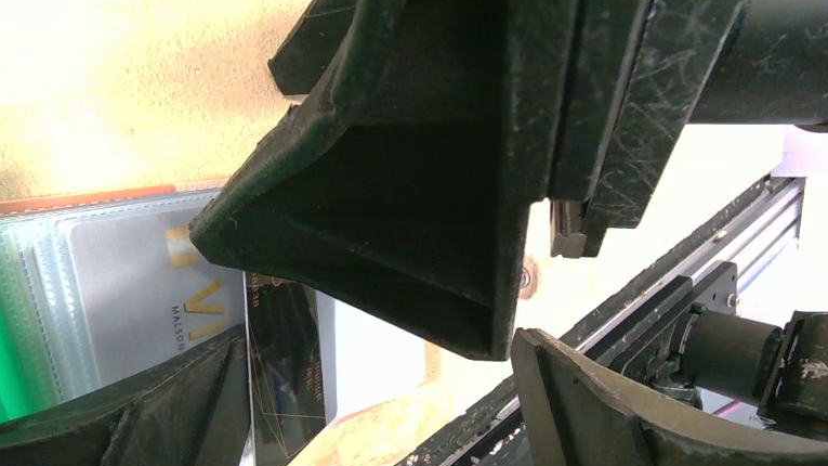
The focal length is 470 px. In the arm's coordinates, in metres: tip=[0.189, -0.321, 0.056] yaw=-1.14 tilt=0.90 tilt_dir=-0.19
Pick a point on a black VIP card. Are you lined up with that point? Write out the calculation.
Black VIP card: pixel (286, 372)
Spot straight below the gripper: (340, 314)
Error right in the image ≈ -0.025 m
Error up in the image ≈ -0.014 m
Image right, in the arm's axes = (cos(yaw), sin(yaw)) = (cos(-1.14), sin(-1.14)) = (0.418, -0.909)
Image up, in the arm's axes = (-sin(yaw), cos(yaw)) = (0.909, 0.418)
Move = error right · image right + error up · image up = -0.025 · (0.418, -0.909) + (-0.014) · (0.909, 0.418) = (-0.023, 0.017) m
Target = tip + move = (0.189, -0.321) + (-0.023, 0.017) = (0.166, -0.304) m
Length of the move = √((-0.023)² + 0.017²) = 0.029 m
Lined up (within 0.02 m)? 0.029 ≥ 0.02, so no
